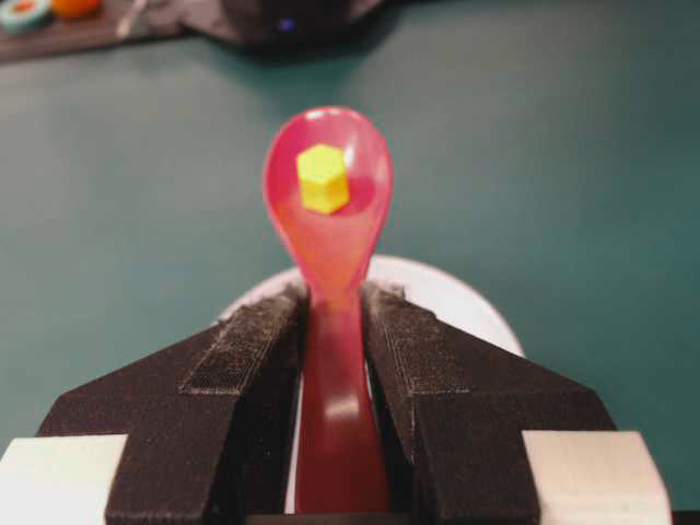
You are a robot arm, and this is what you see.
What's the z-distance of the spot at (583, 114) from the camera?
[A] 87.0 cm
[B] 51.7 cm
[B] 51.7 cm
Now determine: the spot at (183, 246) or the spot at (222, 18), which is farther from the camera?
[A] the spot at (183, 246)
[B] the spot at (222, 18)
[B] the spot at (222, 18)
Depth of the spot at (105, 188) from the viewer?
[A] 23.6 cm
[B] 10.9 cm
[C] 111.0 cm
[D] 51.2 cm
[D] 51.2 cm
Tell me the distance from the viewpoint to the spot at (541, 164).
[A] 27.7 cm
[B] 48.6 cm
[B] 48.6 cm
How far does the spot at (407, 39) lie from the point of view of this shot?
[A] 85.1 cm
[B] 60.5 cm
[B] 60.5 cm
